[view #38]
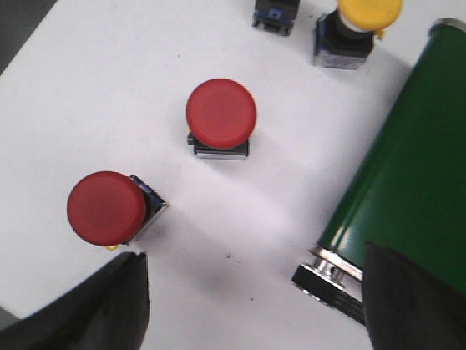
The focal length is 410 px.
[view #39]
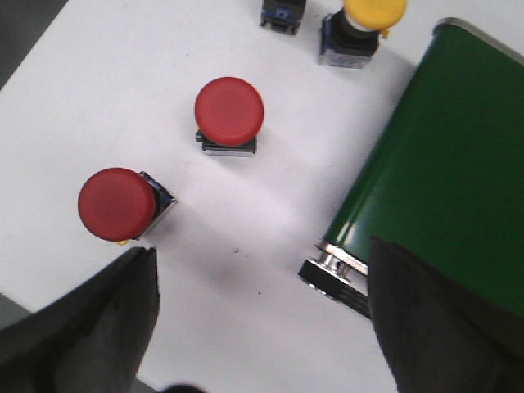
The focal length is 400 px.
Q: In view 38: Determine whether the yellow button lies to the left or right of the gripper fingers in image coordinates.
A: right
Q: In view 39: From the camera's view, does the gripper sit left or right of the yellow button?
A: left
